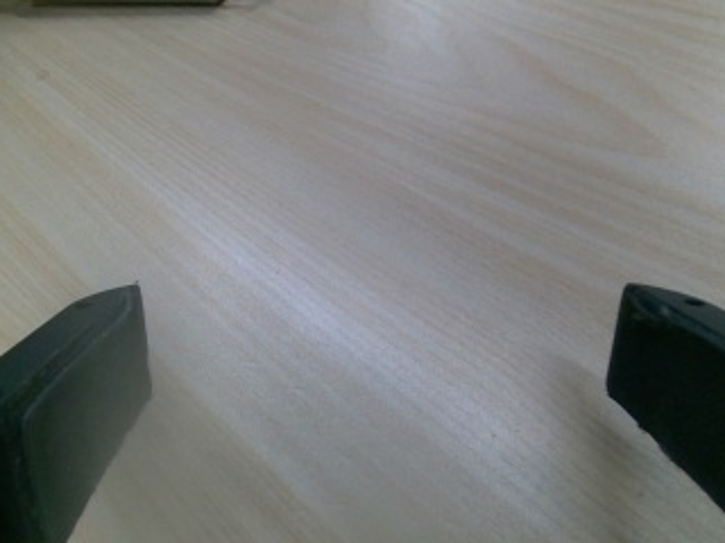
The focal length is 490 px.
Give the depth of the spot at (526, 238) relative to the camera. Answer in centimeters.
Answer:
13.5
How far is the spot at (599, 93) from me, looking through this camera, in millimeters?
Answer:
157
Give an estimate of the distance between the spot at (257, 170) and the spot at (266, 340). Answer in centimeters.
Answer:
5.8
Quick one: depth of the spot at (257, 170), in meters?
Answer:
0.156
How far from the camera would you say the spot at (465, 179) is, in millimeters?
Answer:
146
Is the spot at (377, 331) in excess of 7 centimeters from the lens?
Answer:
Yes.
